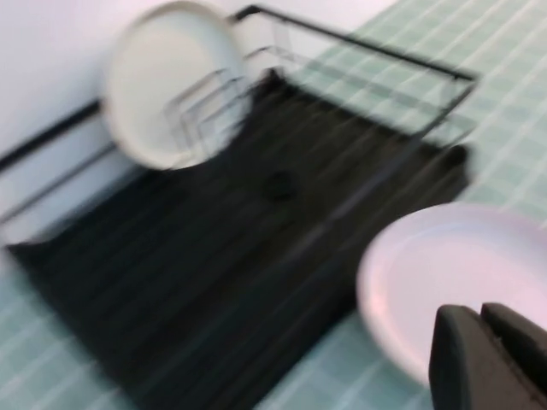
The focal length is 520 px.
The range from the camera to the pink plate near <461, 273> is 17.7 inches.
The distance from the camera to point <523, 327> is 3.9 inches.
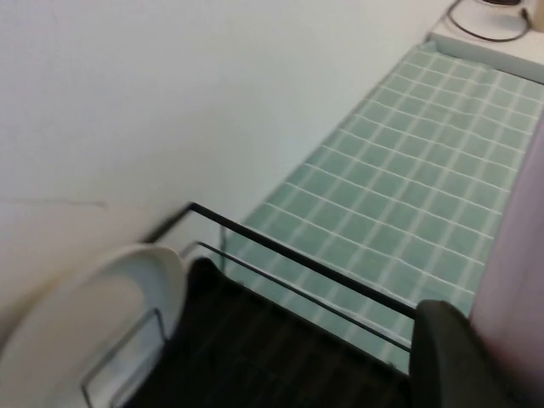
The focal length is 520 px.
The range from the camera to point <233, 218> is 25.2 inches.
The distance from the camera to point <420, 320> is 4.3 inches.
